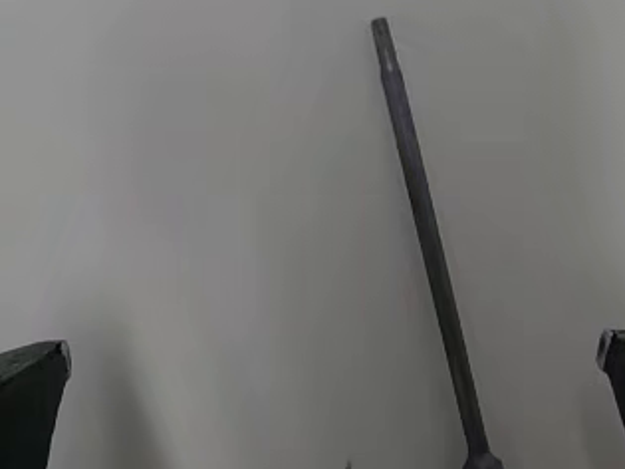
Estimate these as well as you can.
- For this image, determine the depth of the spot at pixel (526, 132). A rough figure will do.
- The camera is 0.12 m from the spot at pixel (526, 132).
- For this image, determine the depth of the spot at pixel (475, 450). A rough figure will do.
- The camera is 0.12 m from the spot at pixel (475, 450).
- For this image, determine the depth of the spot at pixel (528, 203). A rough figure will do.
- The camera is 0.12 m from the spot at pixel (528, 203).
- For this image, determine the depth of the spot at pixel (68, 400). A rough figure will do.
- The camera is 0.12 m from the spot at pixel (68, 400).
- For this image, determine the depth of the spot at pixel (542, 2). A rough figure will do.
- The camera is 0.12 m from the spot at pixel (542, 2).
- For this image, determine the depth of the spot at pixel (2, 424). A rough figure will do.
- The camera is 0.08 m from the spot at pixel (2, 424).
